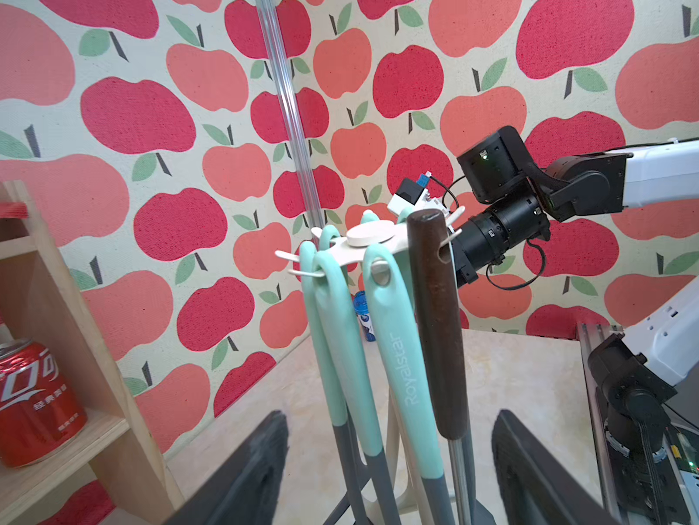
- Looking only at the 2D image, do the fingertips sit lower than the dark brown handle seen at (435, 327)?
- Yes
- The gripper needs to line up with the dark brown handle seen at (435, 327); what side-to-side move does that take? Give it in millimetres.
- Right 20 mm
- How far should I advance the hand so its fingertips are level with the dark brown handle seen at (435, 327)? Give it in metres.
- 0.044 m
